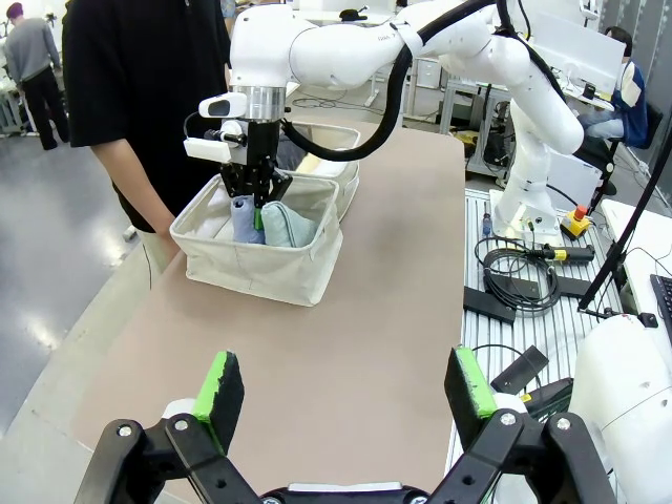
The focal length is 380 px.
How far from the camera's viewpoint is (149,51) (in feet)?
2.040

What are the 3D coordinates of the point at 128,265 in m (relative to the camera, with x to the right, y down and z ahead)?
(-1.172, 0.047, 1.951)

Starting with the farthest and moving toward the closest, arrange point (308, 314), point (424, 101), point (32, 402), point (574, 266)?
point (424, 101) > point (32, 402) > point (574, 266) > point (308, 314)

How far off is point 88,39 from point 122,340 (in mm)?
571

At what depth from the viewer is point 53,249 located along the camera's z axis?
2.069 meters

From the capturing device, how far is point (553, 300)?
0.851 meters

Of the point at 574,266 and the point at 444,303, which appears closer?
the point at 444,303

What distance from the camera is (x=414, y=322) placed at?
2.172ft

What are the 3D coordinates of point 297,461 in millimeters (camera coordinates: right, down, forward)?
(-52, 290, 485)

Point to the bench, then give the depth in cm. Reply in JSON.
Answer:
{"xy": [347, 316], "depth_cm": 66.9}

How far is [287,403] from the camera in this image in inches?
21.68

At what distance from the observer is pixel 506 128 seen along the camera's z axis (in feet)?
9.174

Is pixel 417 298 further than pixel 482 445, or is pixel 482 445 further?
pixel 417 298

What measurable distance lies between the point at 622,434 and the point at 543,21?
2.880 meters

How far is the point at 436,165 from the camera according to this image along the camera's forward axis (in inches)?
41.21

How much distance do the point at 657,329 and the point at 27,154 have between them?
4.957 metres

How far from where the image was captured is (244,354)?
610 mm

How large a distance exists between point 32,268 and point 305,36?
2.481 m
